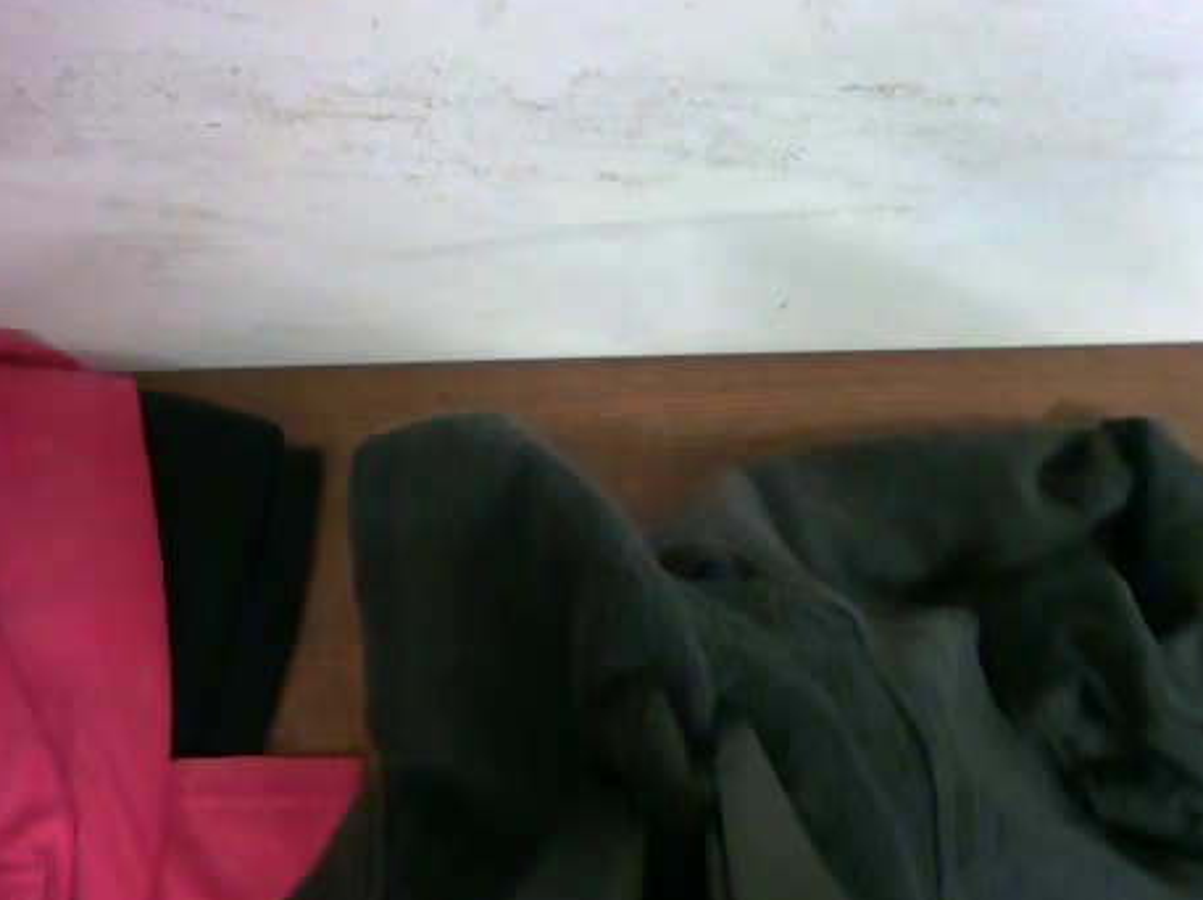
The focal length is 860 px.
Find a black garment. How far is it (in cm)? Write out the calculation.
Position in the image: (238, 485)
Opposite edges: (230, 410), (244, 752)
Apparent span = sqrt((244 - 230)**2 + (752 - 410)**2) = 342 px
Physical span ~ 12.3 cm
Distance from the camera = focal length * physical span / apparent span = 860 * 12.3 / 342 = 30.9 cm
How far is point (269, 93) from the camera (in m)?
0.22
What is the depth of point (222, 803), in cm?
26.2
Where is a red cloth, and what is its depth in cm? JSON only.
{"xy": [27, 811], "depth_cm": 23.9}
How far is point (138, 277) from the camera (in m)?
0.28
